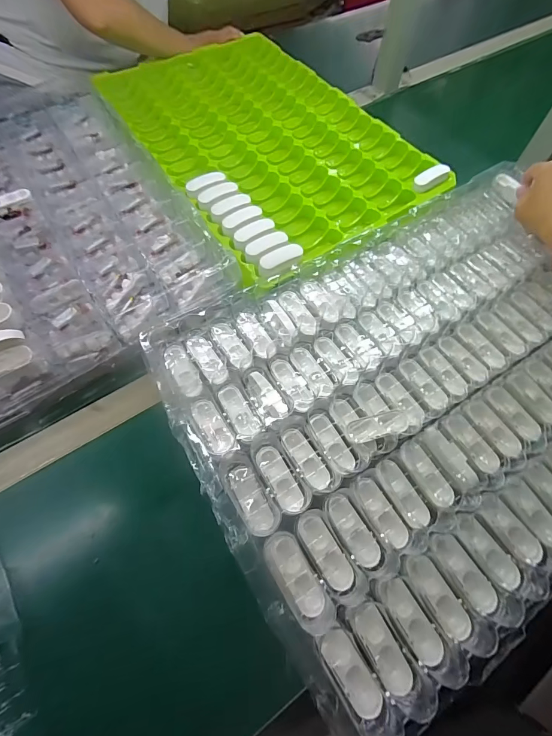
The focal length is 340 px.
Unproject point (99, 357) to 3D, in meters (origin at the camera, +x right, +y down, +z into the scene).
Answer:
(-0.183, -0.011, 0.354)

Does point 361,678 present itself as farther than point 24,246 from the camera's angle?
No

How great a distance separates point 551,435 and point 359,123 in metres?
0.600

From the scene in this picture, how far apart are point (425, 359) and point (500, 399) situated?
0.282ft

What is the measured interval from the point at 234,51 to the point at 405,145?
425 mm

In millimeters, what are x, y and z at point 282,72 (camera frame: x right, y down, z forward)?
(14, -598, 687)

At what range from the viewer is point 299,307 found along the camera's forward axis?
16.15 inches

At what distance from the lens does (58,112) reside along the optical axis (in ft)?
1.660

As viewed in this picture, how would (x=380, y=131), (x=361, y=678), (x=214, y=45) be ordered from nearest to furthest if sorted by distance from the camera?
(x=361, y=678) → (x=380, y=131) → (x=214, y=45)

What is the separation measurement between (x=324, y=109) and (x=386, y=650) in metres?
0.809

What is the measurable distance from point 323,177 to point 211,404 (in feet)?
1.408

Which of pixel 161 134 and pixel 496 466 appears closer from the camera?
pixel 496 466

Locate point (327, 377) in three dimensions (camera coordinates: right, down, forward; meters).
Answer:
(0.056, 0.011, 0.372)

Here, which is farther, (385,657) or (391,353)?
(391,353)

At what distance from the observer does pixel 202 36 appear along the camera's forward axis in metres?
0.714

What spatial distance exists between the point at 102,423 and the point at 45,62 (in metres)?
0.755

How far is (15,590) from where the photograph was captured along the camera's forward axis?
1.009 feet

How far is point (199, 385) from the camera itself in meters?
0.356

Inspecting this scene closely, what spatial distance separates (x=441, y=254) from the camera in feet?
1.523

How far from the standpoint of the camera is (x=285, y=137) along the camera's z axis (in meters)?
0.586

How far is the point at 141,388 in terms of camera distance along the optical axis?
1.334 feet

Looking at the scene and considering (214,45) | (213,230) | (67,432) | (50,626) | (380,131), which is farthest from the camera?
(214,45)

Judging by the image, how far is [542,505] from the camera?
0.318m
